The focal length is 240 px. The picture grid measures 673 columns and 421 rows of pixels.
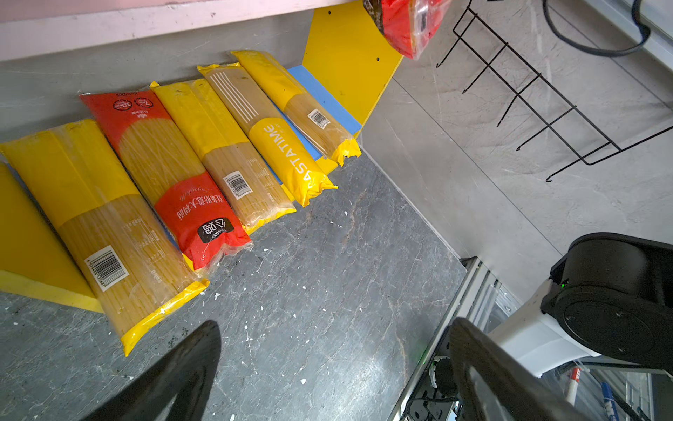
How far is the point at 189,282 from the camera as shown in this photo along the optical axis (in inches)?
10.48

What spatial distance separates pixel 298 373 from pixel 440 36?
0.66 metres

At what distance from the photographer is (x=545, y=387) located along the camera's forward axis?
0.06 meters

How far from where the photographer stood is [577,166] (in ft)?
1.43

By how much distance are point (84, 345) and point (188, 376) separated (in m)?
0.43

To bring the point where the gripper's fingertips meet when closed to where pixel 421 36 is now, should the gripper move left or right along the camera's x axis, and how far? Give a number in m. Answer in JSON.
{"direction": "right", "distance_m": 0.071}

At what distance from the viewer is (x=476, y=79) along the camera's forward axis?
1.572 ft

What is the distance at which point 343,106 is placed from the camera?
53.8 cm

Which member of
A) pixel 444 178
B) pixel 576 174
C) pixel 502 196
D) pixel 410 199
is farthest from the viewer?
pixel 410 199

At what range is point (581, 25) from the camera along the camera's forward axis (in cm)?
35.3

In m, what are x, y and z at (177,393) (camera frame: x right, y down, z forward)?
(-0.048, 0.054, 0.071)

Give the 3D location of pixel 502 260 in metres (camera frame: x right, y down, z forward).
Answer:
(0.442, 0.152, 0.627)

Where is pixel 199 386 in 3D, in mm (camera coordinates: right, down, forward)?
(-48, 61, 82)

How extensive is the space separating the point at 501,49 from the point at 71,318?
804mm

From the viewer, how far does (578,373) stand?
600 millimetres

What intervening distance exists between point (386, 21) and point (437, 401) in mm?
573

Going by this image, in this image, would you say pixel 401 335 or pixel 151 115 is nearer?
pixel 151 115

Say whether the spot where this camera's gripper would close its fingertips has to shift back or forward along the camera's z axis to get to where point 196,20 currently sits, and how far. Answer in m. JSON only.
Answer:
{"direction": "forward", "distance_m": 0.032}

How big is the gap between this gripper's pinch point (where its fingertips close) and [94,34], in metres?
0.15

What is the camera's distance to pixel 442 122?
57.0 cm

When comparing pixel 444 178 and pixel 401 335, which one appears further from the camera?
pixel 444 178

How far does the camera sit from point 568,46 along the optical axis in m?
0.37

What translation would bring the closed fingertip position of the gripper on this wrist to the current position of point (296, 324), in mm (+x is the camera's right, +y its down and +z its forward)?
(-73, 166, 345)

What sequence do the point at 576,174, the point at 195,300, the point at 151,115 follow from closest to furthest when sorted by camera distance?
the point at 151,115 < the point at 195,300 < the point at 576,174

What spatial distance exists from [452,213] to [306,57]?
1.752ft

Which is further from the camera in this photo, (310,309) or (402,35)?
(310,309)

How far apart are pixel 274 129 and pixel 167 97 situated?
167 mm
